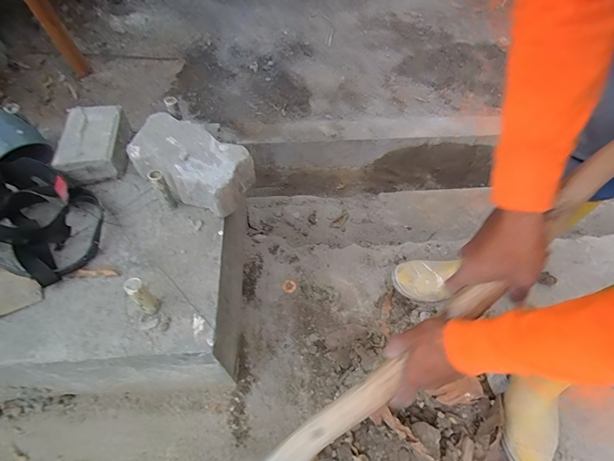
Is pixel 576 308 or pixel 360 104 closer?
pixel 576 308

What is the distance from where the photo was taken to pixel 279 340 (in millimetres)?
745

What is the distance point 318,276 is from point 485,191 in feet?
2.113

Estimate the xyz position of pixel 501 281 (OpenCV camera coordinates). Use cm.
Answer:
(22.5, 5.9, 40.0)

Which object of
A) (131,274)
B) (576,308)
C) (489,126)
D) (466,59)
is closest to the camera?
(576,308)

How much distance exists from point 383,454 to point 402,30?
1627 millimetres

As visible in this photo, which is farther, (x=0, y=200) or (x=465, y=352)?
(x=0, y=200)

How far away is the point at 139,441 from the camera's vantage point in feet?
2.084

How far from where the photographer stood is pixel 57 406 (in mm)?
662

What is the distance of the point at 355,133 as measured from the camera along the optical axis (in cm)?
124.1

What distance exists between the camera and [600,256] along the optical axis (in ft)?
2.937

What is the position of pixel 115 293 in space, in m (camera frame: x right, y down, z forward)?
(-0.299, 0.098, 0.541)

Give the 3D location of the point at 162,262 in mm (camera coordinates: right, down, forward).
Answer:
(-240, 53, 575)

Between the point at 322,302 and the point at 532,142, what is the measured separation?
0.549 m

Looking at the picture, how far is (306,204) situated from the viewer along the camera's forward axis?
1.081m

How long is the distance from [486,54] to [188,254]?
4.992ft

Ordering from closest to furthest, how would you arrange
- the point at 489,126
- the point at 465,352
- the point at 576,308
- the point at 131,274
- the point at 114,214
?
1. the point at 576,308
2. the point at 465,352
3. the point at 131,274
4. the point at 114,214
5. the point at 489,126

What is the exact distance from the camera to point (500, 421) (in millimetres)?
609

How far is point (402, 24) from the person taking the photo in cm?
156.5

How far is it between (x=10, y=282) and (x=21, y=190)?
0.535 feet

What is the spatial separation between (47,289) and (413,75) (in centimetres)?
142.4

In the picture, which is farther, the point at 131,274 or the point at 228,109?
the point at 228,109

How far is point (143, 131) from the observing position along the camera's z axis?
0.640 meters
